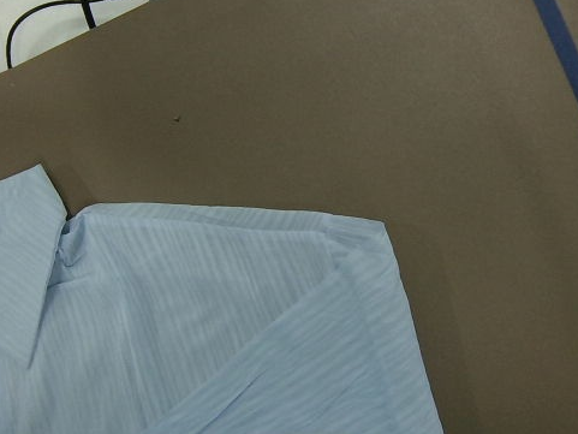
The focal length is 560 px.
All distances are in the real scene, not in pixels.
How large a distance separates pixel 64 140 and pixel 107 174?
3.9cm

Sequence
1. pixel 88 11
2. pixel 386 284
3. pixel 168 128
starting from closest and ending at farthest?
pixel 386 284 < pixel 168 128 < pixel 88 11

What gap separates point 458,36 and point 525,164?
78 mm

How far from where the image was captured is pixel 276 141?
319 millimetres

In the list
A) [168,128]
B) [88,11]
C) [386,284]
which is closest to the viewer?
[386,284]

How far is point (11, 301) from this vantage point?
0.351 metres

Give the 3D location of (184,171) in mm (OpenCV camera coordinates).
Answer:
(-62, -27, 333)

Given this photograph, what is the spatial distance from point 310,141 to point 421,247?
3.35 inches

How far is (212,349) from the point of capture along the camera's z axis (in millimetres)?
319

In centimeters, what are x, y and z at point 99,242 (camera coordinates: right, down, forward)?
(-11.3, 1.5, 33.7)

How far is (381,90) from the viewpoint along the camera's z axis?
0.305 m

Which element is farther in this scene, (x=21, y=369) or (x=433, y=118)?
(x=21, y=369)

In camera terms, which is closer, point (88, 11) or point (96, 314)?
point (96, 314)

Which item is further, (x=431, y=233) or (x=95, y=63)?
(x=95, y=63)

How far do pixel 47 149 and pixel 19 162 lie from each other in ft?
0.070

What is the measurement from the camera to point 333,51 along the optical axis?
0.314m

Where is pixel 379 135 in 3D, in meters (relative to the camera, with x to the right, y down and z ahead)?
(0.050, -0.045, 0.304)

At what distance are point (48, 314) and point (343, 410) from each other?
187 millimetres

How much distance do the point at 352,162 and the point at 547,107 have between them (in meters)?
0.105

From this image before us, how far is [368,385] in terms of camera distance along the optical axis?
0.289m

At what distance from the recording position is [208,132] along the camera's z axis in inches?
13.01

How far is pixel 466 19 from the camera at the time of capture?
295 mm

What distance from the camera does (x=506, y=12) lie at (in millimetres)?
290
